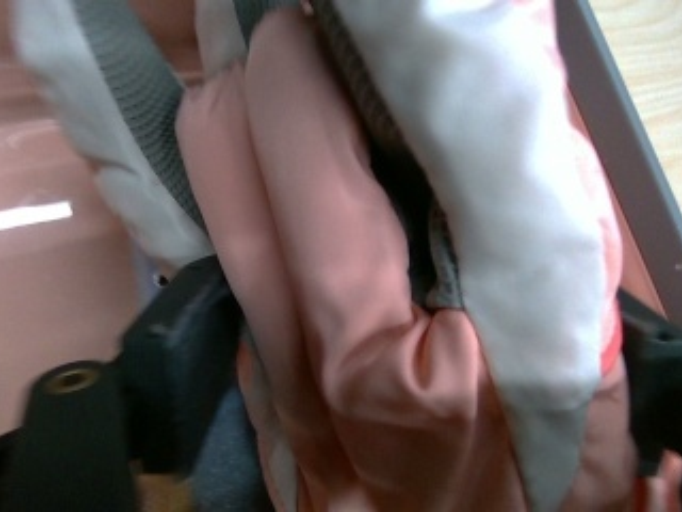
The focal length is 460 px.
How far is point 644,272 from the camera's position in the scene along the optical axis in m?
0.12

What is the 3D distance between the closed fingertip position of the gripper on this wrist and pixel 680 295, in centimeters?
7.8

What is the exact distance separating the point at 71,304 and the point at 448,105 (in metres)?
0.13

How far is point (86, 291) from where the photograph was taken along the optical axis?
13.7cm

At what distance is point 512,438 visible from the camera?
64 mm

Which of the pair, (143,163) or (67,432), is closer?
(67,432)

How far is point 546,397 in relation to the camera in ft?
0.20

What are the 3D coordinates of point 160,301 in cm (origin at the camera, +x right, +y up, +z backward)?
(-3.0, -0.8, -7.8)

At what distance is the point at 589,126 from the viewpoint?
0.416ft

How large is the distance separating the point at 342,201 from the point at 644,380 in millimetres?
53

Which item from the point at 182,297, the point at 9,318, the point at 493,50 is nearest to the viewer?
the point at 493,50

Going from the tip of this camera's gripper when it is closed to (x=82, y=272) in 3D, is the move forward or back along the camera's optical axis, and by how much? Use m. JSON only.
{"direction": "forward", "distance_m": 0.025}

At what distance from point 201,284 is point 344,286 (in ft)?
0.10

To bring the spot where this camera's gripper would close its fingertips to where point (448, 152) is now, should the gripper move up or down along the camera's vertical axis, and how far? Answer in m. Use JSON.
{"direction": "up", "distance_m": 0.020}

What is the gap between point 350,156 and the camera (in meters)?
0.07

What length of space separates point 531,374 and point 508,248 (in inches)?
0.66

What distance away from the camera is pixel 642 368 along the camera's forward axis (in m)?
0.07

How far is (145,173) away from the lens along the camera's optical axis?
8.3cm

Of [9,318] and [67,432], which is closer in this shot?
[67,432]

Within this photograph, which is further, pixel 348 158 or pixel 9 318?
pixel 9 318

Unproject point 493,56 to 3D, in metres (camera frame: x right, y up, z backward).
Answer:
(0.018, 0.023, -0.054)

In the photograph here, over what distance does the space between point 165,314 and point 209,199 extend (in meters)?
0.02

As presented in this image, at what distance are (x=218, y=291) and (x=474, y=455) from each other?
49 millimetres

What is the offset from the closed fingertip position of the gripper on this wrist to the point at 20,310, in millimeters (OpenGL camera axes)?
(-100, -8, -16)

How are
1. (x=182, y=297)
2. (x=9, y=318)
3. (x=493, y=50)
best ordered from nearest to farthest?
(x=493, y=50) < (x=182, y=297) < (x=9, y=318)

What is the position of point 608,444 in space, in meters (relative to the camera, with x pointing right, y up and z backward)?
(0.038, -0.027, -0.066)

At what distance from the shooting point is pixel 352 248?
0.215 ft
